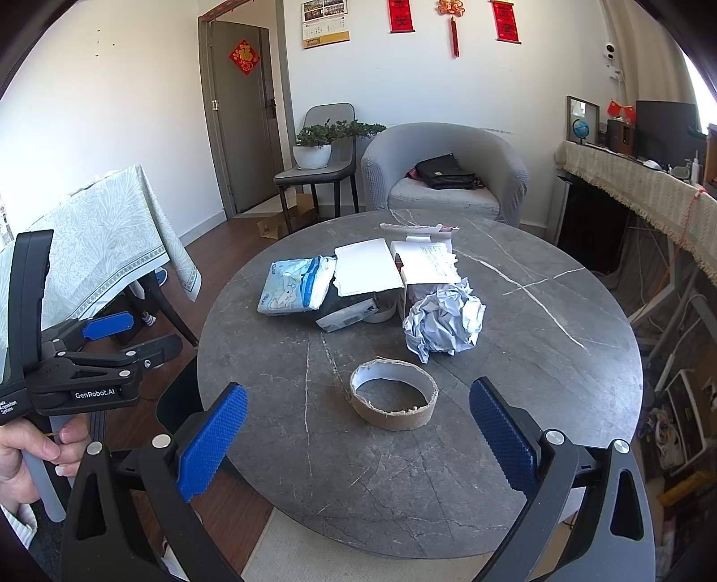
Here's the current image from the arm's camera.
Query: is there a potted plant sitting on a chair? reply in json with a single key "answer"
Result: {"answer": "yes"}
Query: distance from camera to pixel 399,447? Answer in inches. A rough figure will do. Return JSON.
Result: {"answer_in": 6}
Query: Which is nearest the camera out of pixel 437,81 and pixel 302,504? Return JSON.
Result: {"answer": "pixel 302,504"}
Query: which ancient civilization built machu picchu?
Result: the inca built machu picchu in the 15th century.
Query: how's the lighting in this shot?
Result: bright, looks like daylight
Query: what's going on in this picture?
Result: a gripper with blue pads is held over a round grey marble-look table with a cardboard ring, crumpled silvery material and some packaging on it, in a room with chairs and red wall decorations.
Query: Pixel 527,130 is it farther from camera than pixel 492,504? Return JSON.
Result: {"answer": true}
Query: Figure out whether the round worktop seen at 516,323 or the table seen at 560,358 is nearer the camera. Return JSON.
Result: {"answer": "table"}
